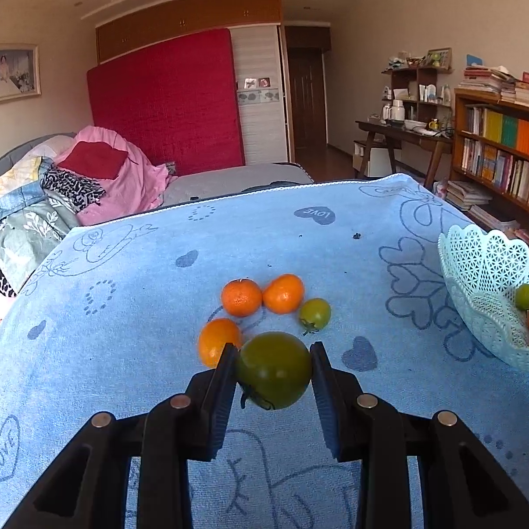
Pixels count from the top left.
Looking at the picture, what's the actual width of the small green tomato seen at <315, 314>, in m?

It's about 0.031 m across.

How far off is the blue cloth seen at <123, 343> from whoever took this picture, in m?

Depth: 0.234 m.

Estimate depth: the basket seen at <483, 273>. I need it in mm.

Approximately 250 mm.

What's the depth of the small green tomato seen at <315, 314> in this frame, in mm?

228 mm from the camera.

